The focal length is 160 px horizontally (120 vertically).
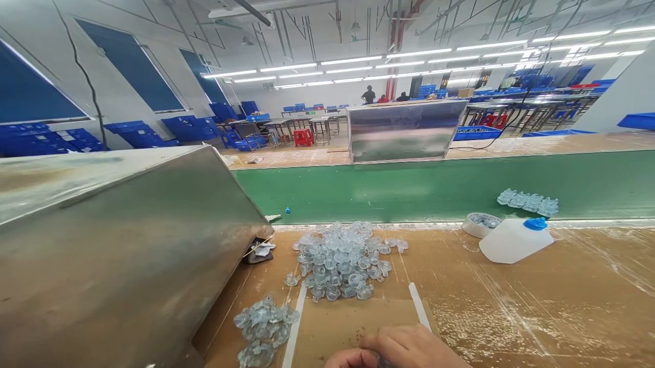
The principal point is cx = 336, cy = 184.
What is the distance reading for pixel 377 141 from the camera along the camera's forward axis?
94.5 cm

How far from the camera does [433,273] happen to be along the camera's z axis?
0.388m

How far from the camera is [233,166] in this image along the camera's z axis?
4.048 ft

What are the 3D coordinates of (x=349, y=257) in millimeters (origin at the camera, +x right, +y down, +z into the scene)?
(31, 240, 397)

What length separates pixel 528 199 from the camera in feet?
1.878

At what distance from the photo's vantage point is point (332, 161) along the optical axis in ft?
3.584

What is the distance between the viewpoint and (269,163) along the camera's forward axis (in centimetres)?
116.0

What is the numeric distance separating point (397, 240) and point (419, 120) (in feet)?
2.649

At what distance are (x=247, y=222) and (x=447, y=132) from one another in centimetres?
110.1

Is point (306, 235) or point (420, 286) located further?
point (306, 235)

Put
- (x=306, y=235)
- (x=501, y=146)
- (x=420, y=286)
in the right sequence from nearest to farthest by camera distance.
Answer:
1. (x=420, y=286)
2. (x=306, y=235)
3. (x=501, y=146)

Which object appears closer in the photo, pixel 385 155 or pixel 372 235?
pixel 372 235

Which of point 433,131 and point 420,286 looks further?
point 433,131

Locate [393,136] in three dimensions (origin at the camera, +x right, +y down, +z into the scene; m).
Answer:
(0.321, -0.369, 0.908)

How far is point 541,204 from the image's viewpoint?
1.810 ft

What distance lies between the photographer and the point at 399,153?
3.239 ft

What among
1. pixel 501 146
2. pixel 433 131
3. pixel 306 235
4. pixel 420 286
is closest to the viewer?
pixel 420 286

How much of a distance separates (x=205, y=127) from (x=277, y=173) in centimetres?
774.1

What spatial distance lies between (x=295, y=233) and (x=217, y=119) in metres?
9.085

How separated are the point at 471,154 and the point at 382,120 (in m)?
0.751

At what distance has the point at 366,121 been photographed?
84.1 cm

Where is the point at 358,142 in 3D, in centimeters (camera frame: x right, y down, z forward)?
(12.8, -33.4, 95.2)

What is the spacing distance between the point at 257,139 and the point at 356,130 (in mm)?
3950
